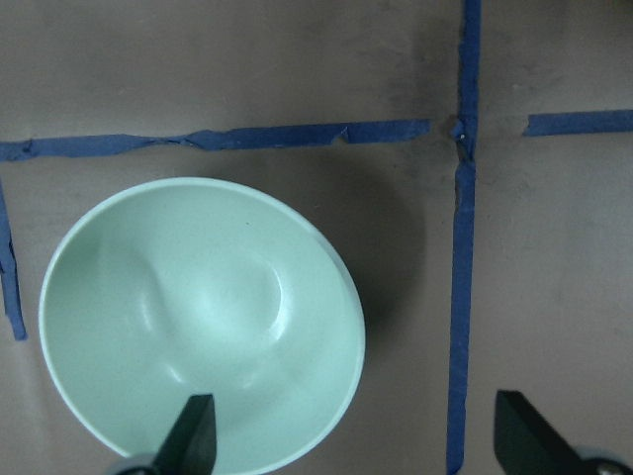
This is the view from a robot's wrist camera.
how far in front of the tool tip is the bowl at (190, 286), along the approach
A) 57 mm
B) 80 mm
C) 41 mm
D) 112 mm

B)

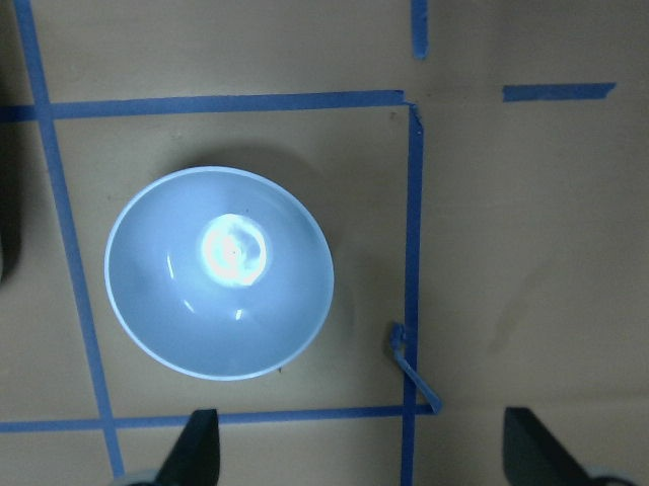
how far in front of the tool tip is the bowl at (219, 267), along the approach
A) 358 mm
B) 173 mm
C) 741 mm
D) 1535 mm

B)

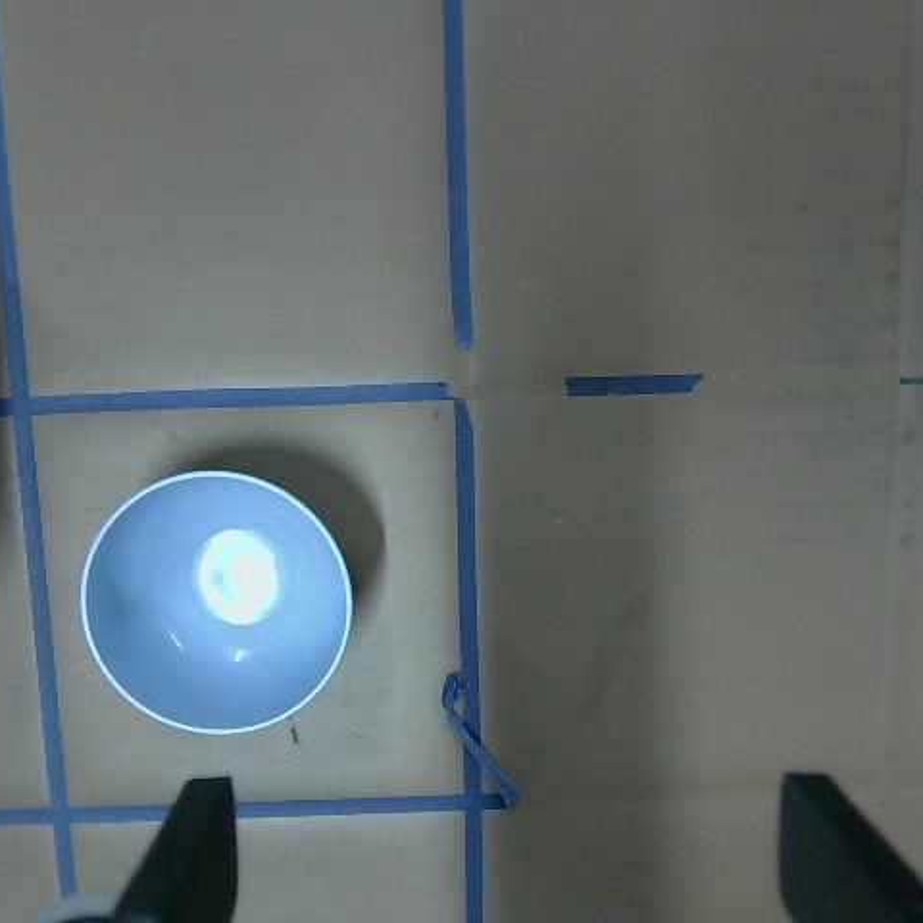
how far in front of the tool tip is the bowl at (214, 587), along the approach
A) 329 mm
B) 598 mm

A)

